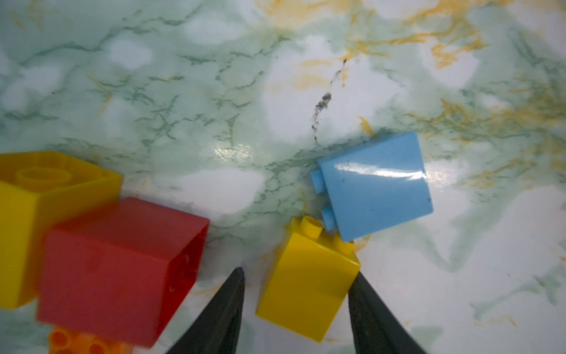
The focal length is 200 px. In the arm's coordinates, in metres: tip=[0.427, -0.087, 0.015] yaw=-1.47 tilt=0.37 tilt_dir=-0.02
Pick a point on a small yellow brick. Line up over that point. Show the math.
Small yellow brick: at (305, 285)
Where the gripper would land: (292, 278)
Offset right in the image ≈ 0.005 m
Offset up in the image ≈ 0.008 m, ignoring height (the point only appears below the landing spot because of the viewpoint)
Image right, in the arm's axes = (cos(yaw), sin(yaw)) = (cos(-1.47), sin(-1.47)) = (0.101, -0.995)
Image up, in the arm's axes = (-sin(yaw), cos(yaw)) = (0.995, 0.101)
Move = offset right × image right + offset up × image up = 0.005 × (0.101, -0.995) + 0.008 × (0.995, 0.101) = (0.008, -0.004) m
Goal = tip + move = (0.427, -0.087) + (0.008, -0.004) = (0.435, -0.091) m
Length of the move = √(0.008² + (-0.004)²) = 0.009 m
Lined up before the move (within 0.02 m)? 0.009 < 0.02, so yes
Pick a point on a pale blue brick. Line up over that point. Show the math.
Pale blue brick: at (373, 186)
Where the gripper would land: (292, 278)
Offset right in the image ≈ 0.031 m
Offset up in the image ≈ 0.044 m
Image right, in the arm's axes = (cos(yaw), sin(yaw)) = (cos(-1.47), sin(-1.47)) = (0.101, -0.995)
Image up, in the arm's axes = (-sin(yaw), cos(yaw)) = (0.995, 0.101)
Move = offset right × image right + offset up × image up = 0.031 × (0.101, -0.995) + 0.044 × (0.995, 0.101) = (0.047, -0.026) m
Goal = tip + move = (0.427, -0.087) + (0.047, -0.026) = (0.474, -0.113) m
Length of the move = √(0.047² + (-0.026)²) = 0.054 m
Lined up before the move (within 0.02 m)? 0.054 ≥ 0.02, so no
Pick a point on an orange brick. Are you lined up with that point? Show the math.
Orange brick: at (77, 342)
Where the gripper would land: (292, 278)
Offset right in the image ≈ -0.096 m
Offset up in the image ≈ -0.021 m
Image right, in the arm's axes = (cos(yaw), sin(yaw)) = (cos(-1.47), sin(-1.47)) = (0.101, -0.995)
Image up, in the arm's axes = (-sin(yaw), cos(yaw)) = (0.995, 0.101)
Move = offset right × image right + offset up × image up = -0.096 × (0.101, -0.995) + (-0.021) × (0.995, 0.101) = (-0.031, 0.093) m
Goal = tip + move = (0.427, -0.087) + (-0.031, 0.093) = (0.396, 0.006) m
Length of the move = √((-0.031)² + 0.093²) = 0.098 m
Lined up (within 0.02 m)? 0.098 ≥ 0.02, so no
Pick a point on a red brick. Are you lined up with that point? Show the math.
Red brick: at (120, 266)
Where the gripper would land: (292, 278)
Offset right in the image ≈ -0.059 m
Offset up in the image ≈ 0.022 m
Image right, in the arm's axes = (cos(yaw), sin(yaw)) = (cos(-1.47), sin(-1.47)) = (0.101, -0.995)
Image up, in the arm's axes = (-sin(yaw), cos(yaw)) = (0.995, 0.101)
Move = offset right × image right + offset up × image up = -0.059 × (0.101, -0.995) + 0.022 × (0.995, 0.101) = (0.016, 0.061) m
Goal = tip + move = (0.427, -0.087) + (0.016, 0.061) = (0.443, -0.026) m
Length of the move = √(0.016² + 0.061²) = 0.063 m
Lined up (within 0.02 m)? 0.063 ≥ 0.02, so no
